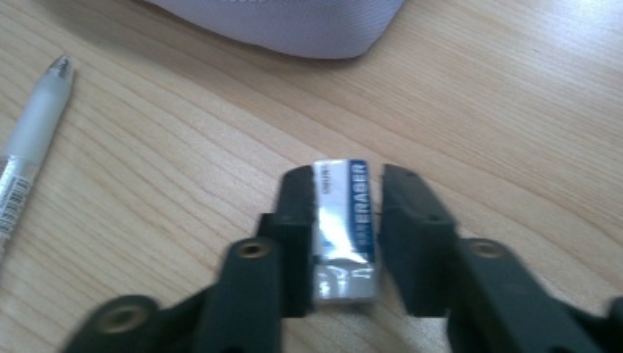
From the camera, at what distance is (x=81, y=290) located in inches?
4.19

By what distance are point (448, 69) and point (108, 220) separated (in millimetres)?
142

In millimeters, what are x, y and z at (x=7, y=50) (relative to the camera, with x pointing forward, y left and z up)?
(163, 141, 59)

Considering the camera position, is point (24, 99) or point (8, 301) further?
point (24, 99)

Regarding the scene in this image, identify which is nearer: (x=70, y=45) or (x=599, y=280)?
(x=599, y=280)

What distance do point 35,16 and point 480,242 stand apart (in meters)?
0.222

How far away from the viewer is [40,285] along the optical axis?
108 millimetres

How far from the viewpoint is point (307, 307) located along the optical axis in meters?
0.080

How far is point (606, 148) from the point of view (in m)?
0.121

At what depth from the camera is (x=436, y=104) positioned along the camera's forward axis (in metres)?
0.135

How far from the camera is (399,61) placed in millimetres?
147

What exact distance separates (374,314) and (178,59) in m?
0.132

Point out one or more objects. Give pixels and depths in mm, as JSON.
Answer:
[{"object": "small white eraser", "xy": [344, 215], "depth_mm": 88}, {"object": "pen", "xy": [18, 166], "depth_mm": 120}]

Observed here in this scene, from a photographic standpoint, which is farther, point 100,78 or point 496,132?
point 100,78

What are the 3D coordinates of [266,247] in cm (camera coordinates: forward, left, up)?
(7.0, 0.9, -1.4)

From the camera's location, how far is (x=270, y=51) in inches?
6.04

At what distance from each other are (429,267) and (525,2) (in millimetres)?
158

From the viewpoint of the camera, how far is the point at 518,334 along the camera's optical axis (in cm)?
4.8
